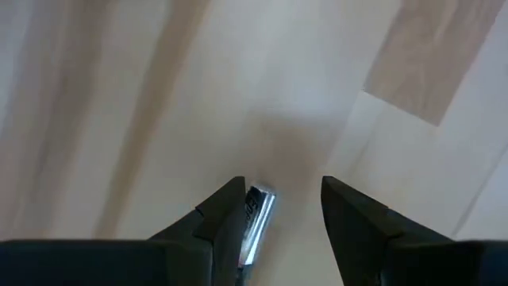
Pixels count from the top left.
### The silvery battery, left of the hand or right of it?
Left

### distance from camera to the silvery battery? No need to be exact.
11 centimetres

